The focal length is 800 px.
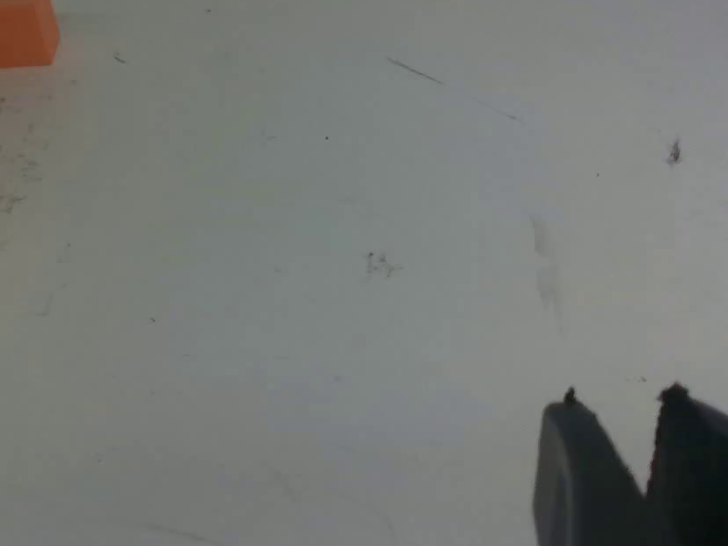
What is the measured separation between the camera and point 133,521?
0.241 meters

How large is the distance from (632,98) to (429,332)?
7.49 inches

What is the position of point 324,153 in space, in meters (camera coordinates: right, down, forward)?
(-0.019, -0.057, 0.378)

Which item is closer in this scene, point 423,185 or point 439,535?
point 439,535

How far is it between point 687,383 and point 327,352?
0.402 ft

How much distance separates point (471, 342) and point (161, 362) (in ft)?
0.371

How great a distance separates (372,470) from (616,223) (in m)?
0.157

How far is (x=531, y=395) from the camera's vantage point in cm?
27.7

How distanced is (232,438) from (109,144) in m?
0.189

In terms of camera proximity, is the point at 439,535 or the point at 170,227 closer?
the point at 439,535

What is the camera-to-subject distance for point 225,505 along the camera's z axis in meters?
0.246

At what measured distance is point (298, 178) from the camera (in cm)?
36.4

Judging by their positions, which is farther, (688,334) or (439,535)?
(688,334)

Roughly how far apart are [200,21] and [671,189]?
0.940 feet

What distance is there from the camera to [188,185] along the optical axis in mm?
362

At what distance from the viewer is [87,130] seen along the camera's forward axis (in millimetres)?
395

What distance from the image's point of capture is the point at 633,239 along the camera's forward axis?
333 mm

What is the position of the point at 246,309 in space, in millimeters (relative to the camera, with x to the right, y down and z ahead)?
(-45, 14, 306)

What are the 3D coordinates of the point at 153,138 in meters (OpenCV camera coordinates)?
(-0.105, -0.067, 0.389)

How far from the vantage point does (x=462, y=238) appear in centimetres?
33.4

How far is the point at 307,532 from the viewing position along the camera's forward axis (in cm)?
24.0
